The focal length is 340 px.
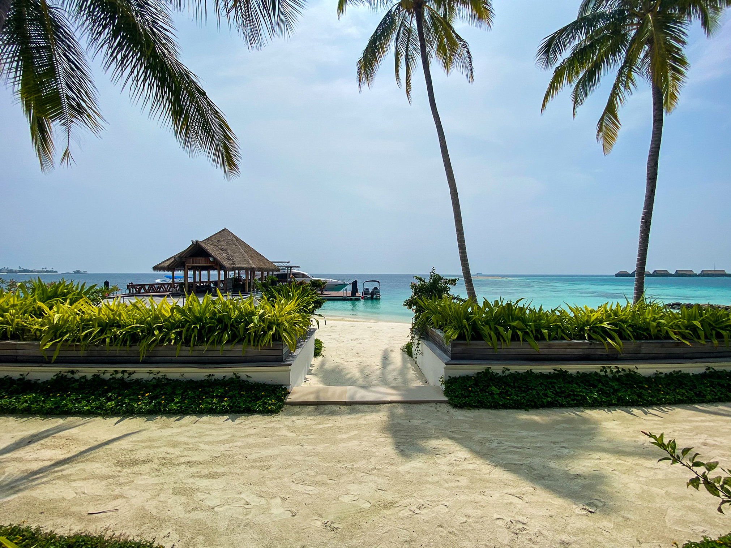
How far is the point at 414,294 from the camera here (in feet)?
26.2

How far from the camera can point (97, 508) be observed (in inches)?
89.5

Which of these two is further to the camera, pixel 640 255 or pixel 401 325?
pixel 401 325

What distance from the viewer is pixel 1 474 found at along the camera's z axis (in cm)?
262

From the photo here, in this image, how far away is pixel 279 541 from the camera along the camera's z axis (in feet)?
6.70

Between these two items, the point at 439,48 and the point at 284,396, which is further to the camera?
the point at 439,48

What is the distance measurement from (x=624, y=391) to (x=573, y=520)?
8.97 feet

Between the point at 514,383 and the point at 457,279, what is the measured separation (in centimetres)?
358

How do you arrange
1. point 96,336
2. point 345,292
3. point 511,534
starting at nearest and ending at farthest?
point 511,534, point 96,336, point 345,292

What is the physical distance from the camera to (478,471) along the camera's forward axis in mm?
2719

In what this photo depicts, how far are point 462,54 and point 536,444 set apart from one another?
9940mm

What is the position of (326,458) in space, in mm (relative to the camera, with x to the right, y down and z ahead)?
(-336, 1584, 2939)

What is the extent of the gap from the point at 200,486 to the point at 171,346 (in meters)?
2.31

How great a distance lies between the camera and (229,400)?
3918 millimetres

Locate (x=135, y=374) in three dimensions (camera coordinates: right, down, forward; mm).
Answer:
(-2849, 1249, 4246)

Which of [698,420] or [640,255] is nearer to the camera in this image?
[698,420]

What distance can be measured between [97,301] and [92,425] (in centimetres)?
357

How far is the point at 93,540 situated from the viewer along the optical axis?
1.97m

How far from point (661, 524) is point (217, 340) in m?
4.38

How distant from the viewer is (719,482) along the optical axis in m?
1.13

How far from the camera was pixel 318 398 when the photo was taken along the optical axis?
4184 millimetres

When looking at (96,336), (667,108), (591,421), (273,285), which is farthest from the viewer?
(667,108)

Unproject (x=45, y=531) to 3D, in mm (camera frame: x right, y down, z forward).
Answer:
(-1904, 1533, 2037)
